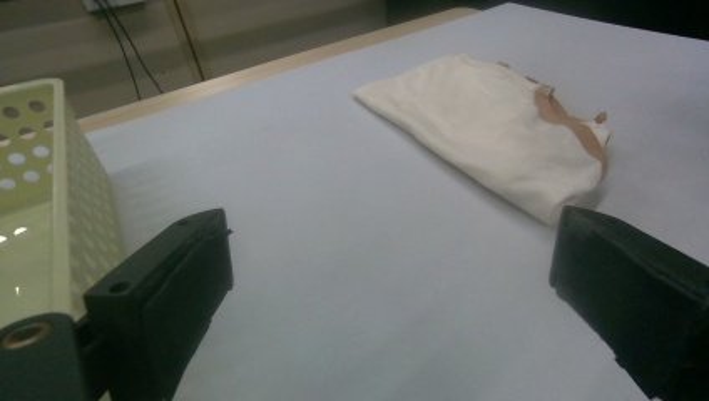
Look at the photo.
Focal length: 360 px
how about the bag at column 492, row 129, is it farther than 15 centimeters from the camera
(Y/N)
Y
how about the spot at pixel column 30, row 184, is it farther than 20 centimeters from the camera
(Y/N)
Y
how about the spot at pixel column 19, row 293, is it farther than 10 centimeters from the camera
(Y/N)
Y
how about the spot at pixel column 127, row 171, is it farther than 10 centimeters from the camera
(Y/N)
Y
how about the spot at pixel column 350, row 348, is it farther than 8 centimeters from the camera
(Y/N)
Y
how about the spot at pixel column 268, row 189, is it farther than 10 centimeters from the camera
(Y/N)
Y
